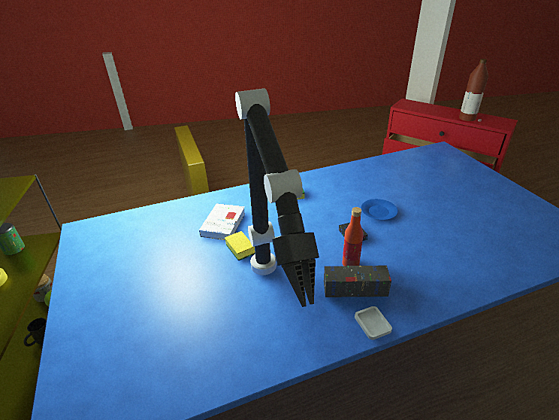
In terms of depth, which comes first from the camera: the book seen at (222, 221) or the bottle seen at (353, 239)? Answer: The bottle.
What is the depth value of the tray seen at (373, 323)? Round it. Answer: The depth is 1.10 m.
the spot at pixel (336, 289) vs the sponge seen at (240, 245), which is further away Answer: My answer is the sponge seen at (240, 245).
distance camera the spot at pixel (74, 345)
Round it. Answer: The camera is 1.08 m from the spot at pixel (74, 345).
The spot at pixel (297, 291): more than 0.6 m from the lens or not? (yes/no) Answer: Yes
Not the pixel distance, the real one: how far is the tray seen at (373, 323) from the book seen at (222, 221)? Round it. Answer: Close to 0.69 m.
